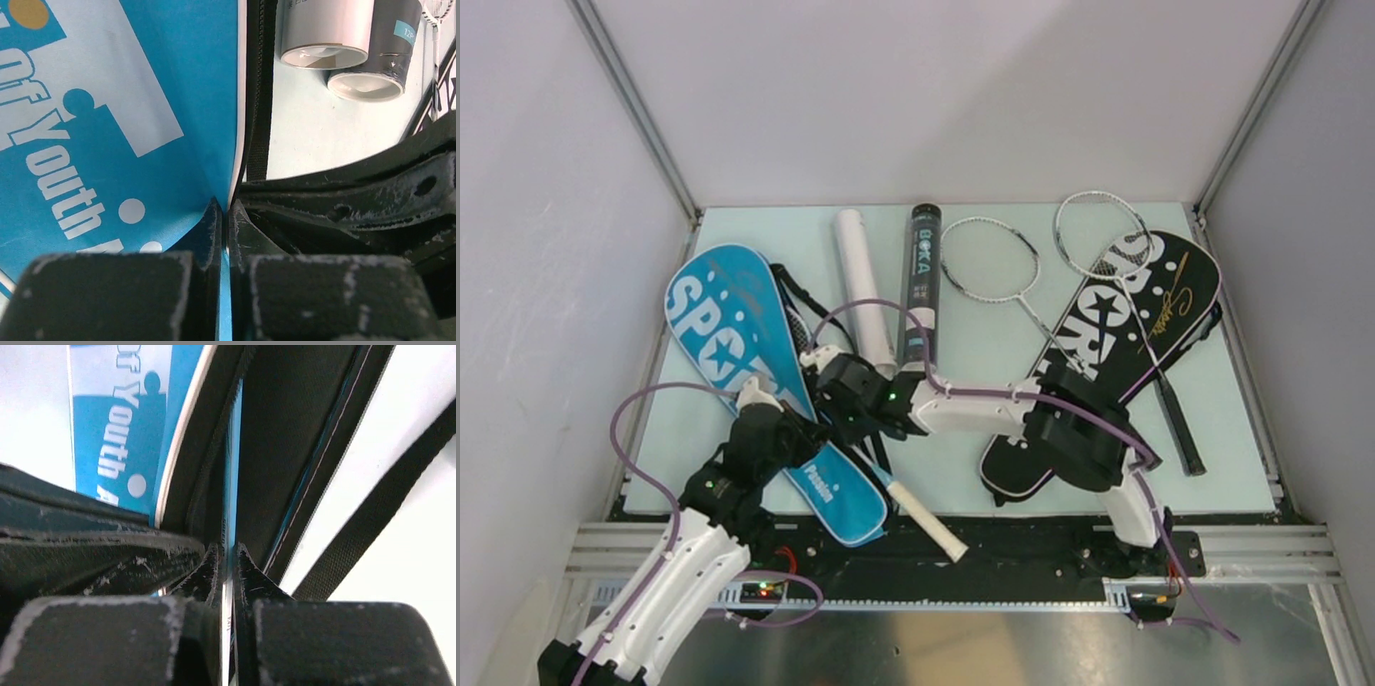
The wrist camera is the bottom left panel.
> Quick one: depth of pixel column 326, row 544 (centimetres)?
approx. 17.0 centimetres
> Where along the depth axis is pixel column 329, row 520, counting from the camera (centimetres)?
approx. 16.7 centimetres
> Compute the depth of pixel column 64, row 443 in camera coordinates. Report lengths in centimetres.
approx. 19.8 centimetres
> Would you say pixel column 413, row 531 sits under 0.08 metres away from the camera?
no
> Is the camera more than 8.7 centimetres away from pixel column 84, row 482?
yes
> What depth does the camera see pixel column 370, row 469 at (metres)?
approx. 0.156 metres
